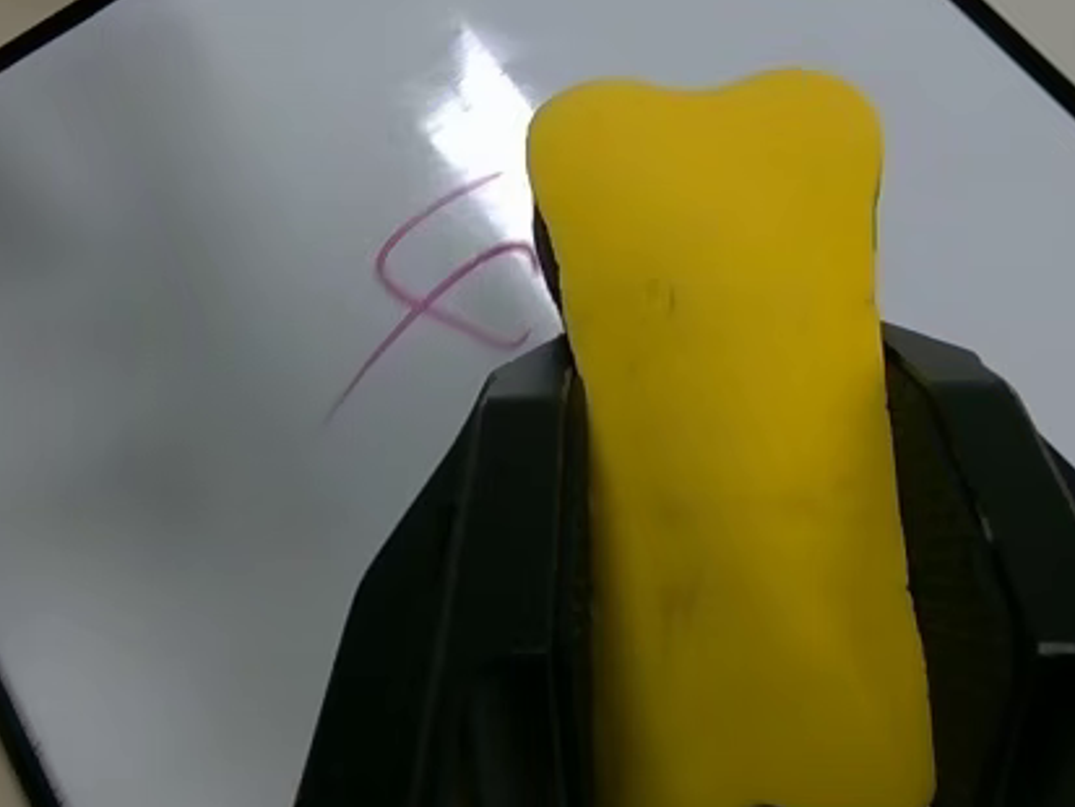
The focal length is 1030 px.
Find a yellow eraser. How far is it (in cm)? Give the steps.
Location: (706, 214)
Opposite edges: (700, 92), (759, 805)
Span in pixels = sqrt((759 - 700)^2 + (805 - 92)^2) = 715 px
True span ≈ 6.0 cm
Distance from the camera = focal length * true span / span in pixels = 1030 * 6.0 / 715 = 8.6 cm
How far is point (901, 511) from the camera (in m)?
0.079
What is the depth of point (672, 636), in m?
0.075
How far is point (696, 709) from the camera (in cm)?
7.4
